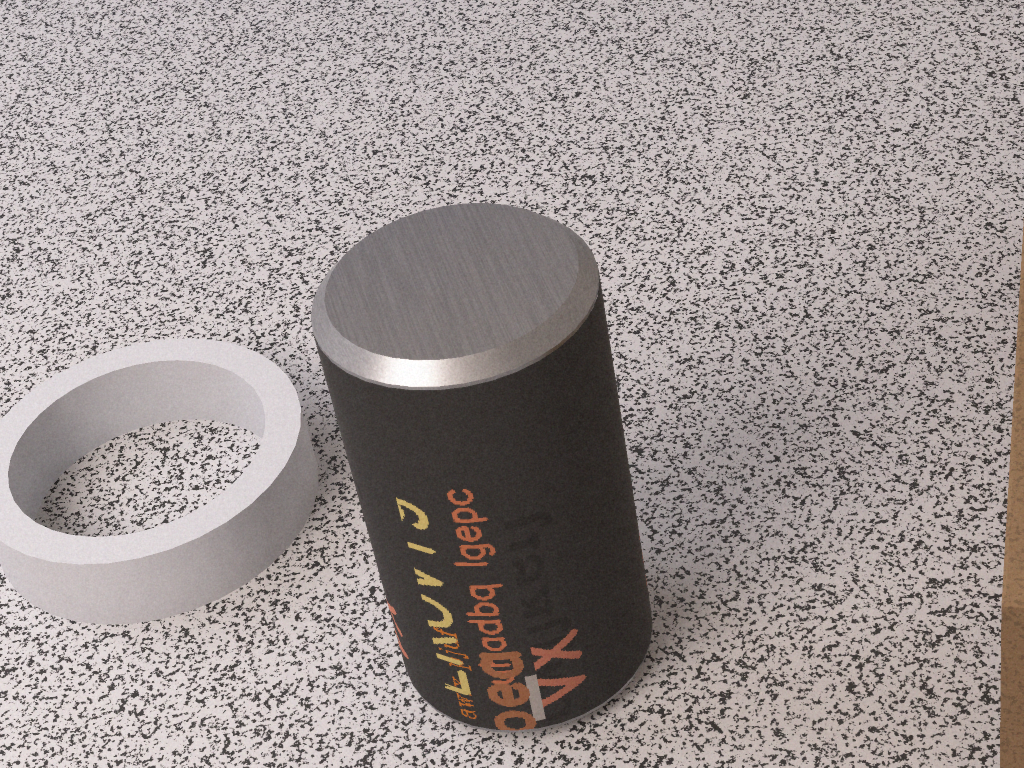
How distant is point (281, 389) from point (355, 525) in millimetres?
47

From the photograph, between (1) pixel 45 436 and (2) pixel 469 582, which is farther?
(1) pixel 45 436

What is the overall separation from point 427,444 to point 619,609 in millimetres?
80

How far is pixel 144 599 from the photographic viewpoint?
54.2cm

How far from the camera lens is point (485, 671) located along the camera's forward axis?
47.8cm

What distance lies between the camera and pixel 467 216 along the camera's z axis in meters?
0.46

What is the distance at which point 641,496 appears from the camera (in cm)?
55.6

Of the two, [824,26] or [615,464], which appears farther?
[824,26]

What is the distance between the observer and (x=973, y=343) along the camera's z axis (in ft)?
1.92

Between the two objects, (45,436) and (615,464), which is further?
(45,436)

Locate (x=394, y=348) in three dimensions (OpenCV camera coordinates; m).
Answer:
(-0.025, -0.008, 0.425)

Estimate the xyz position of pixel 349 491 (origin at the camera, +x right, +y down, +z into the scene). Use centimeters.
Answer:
(-4.8, 3.2, 57.7)

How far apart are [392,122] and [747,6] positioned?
146 mm

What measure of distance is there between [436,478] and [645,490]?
132mm

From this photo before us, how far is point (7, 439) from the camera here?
58.1cm

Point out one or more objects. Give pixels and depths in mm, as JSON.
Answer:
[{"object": "can", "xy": [490, 461], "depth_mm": 434}]

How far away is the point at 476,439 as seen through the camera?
0.43 metres

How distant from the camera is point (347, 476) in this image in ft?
1.91
